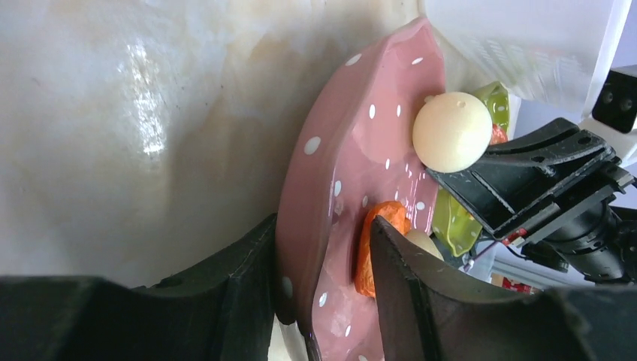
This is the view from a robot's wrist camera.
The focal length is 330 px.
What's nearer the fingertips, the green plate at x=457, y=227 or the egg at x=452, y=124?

The egg is the nearer one.

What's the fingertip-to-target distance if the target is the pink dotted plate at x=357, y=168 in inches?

1.2 inches in a straight line.

